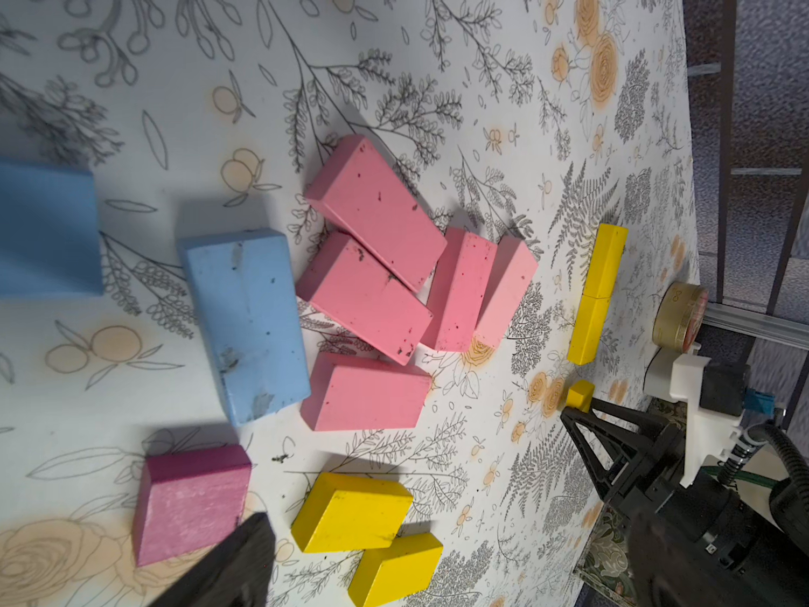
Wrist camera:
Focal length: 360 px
Question: If a person has spotted the blue block @ x=33, y=223, is looking rightward in the picture the right advice for finding the small yellow block @ x=611, y=236?
Answer: Yes.

Question: Subtracting the camera distance of the small yellow block @ x=611, y=236 from that of the blue block @ x=33, y=223, is the result negative or positive?
Answer: Negative.

Question: Would the small yellow block @ x=611, y=236 mostly fit inside a crop of the image's left half?
Answer: No.

Question: Would the blue block @ x=33, y=223 need a longer hook than the small yellow block @ x=611, y=236 to pull it in to the camera?
Answer: No.

